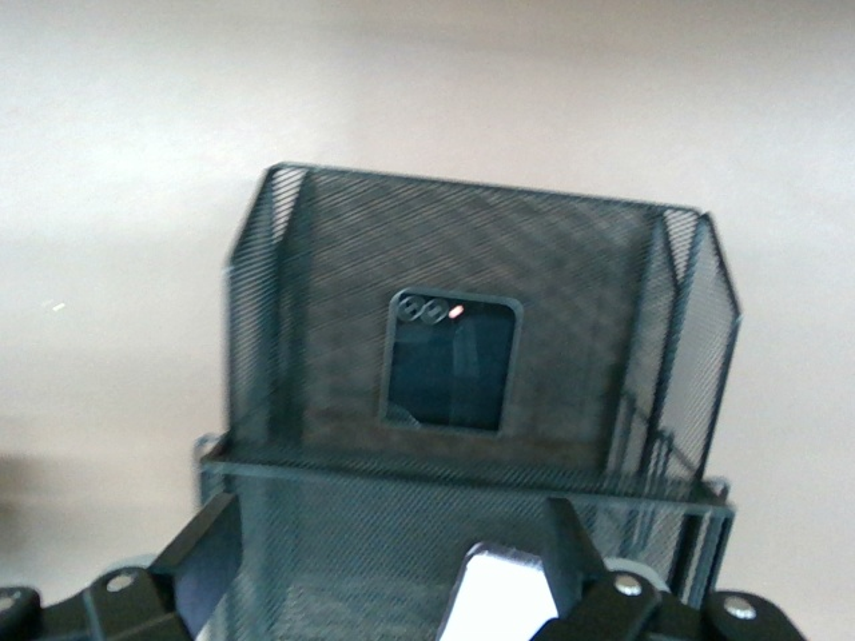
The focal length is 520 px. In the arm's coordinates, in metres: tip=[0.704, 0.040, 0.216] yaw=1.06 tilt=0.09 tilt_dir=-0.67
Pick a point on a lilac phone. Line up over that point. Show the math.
Lilac phone: at (501, 600)
Where the gripper would land: (412, 379)
Gap right in the image ≈ 0.044 m
Gap up in the image ≈ -0.098 m
Image right, in the arm's axes = (cos(yaw), sin(yaw)) = (cos(1.06), sin(1.06)) = (0.489, 0.872)
Image up, in the arm's axes = (-sin(yaw), cos(yaw)) = (-0.872, 0.489)
Move = gap right × image right + gap up × image up = 0.044 × (0.489, 0.872) + (-0.098) × (-0.872, 0.489) = (0.107, -0.010) m
New position = tip + move = (0.704, 0.040) + (0.107, -0.010) = (0.811, 0.030) m
Length of the move = √(0.107² + (-0.010)²) = 0.107 m
Lined up before moving (within 0.02 m)? 0.107 ≥ 0.02, so no
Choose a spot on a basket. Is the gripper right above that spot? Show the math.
Basket: at (267, 306)
Where the gripper would land: (412, 379)
Gap right in the image ≈ -0.081 m
Gap up in the image ≈ 0.043 m
Image right, in the arm's axes = (cos(yaw), sin(yaw)) = (cos(1.06), sin(1.06)) = (0.489, 0.872)
Image up, in the arm's axes = (-sin(yaw), cos(yaw)) = (-0.872, 0.489)
Move = gap right × image right + gap up × image up = -0.081 × (0.489, 0.872) + 0.043 × (-0.872, 0.489) = (-0.077, -0.050) m
New position = tip + move = (0.704, 0.040) + (-0.077, -0.050) = (0.627, -0.010) m
Length of the move = √((-0.077)² + (-0.050)²) = 0.092 m
Lined up (within 0.02 m)? 0.092 ≥ 0.02, so no
